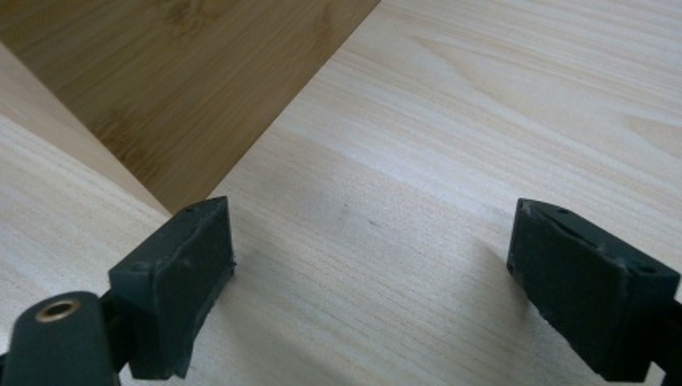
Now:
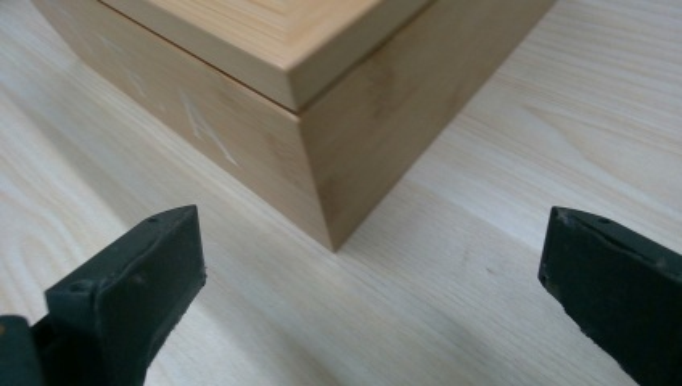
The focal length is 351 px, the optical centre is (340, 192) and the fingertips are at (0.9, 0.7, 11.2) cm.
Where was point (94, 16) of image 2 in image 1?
out of view
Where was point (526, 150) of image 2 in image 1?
[413, 83]
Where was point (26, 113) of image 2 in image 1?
out of view
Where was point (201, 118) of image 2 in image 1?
out of view
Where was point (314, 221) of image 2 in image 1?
[133, 182]
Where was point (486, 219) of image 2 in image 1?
[368, 164]
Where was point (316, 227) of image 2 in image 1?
[142, 192]
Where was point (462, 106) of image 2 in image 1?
[343, 41]
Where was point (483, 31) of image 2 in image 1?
out of view
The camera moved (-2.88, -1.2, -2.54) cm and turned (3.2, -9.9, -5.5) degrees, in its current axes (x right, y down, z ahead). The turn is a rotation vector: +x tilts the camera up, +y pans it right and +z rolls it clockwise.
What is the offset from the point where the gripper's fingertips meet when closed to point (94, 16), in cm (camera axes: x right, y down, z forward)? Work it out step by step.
Match in image 1: out of view, so can't triangulate
Depth ~ 13.5 cm
Right of the camera = (x - centre x) * depth / focal length = (94 - 340) * 13.5 / 351 = -9.5 cm
Down from the camera = (y - centre y) * depth / focal length = (16 - 192) * 13.5 / 351 = -6.8 cm
From the fingertips = (right, down, depth) - fingertips = (-9.5, -6.8, 13.5) - (0.9, 0.7, 11.2) = (-10.4, -7.5, 2.3) cm
Between the fingers? no
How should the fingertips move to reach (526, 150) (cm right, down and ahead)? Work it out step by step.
Match in image 1: (413, 83)
Lens distortion: small
Without the rotation = (413, 83) rotated by (-3.2, 9.9, 5.5) degrees = (487, 110)
Parallax in y = 110 - 150 = -40 px
Pixels from centre = 110 - 192 = -82 px
Depth = (focal length * move down - pixels from centre * move ahead) / parallax = (351 * (-1.2) - (-82) * (-2.54)) / (-40) = (-421.2 - 208.28) / (-40) = -629.48 / (-40) = 15.7 cm
Right of the camera = (x - centre x) * depth / focal length = (526 - 340) * 15.7 / 351 = 8.3 cm
Down from the camera = (y - centre y) * depth / focal length = (150 - 192) * 15.7 / 351 = -1.9 cm
From the fingertips = (right, down, depth) - fingertips = (8.3, -1.9, 15.7) - (0.9, 0.7, 11.2) = (7.4, -2.6, 4.5) cm
Between the fingers? no
